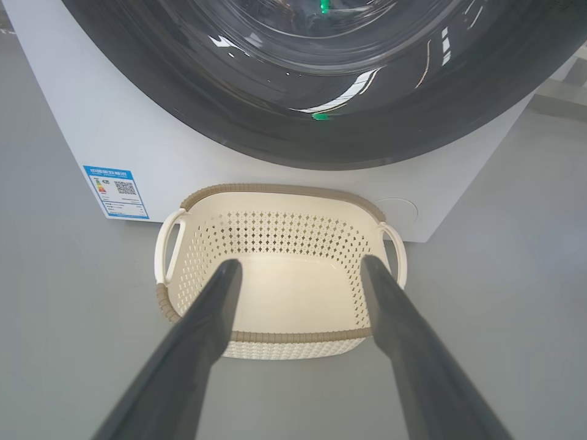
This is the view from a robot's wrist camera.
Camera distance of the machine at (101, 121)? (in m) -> 0.358
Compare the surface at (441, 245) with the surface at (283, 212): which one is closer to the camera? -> surface at (283, 212)
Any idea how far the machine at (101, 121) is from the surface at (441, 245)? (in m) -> 0.582
